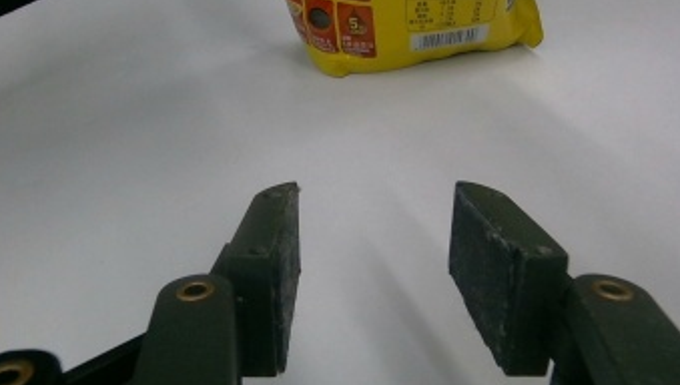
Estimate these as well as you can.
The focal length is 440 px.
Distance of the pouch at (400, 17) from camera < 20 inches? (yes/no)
yes
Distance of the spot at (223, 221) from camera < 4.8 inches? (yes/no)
no
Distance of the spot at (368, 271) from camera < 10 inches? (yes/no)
yes
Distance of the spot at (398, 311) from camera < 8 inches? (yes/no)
yes
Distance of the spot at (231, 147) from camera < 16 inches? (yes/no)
yes
